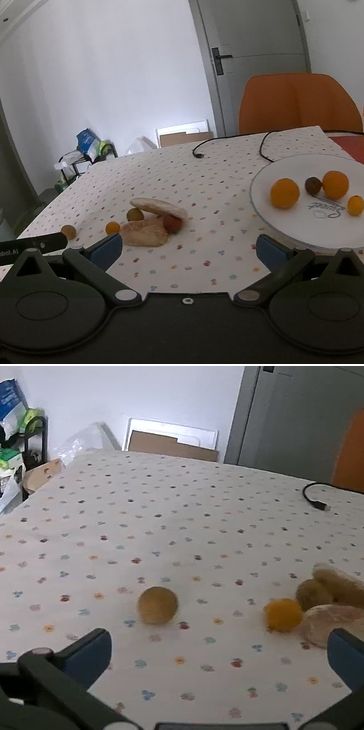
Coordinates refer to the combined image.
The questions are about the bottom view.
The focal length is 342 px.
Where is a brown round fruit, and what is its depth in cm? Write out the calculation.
Position in the image: (157, 605)
Endpoints: (137, 606), (178, 606)
Apparent size = 178 − 137 = 41 px
Real size ≈ 2.8 cm
Depth = focal length × real size ÷ apparent size = 342 × 2.8 ÷ 41 = 23.4 cm
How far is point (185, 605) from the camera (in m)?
0.253
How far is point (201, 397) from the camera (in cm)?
158.2
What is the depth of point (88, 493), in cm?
37.7
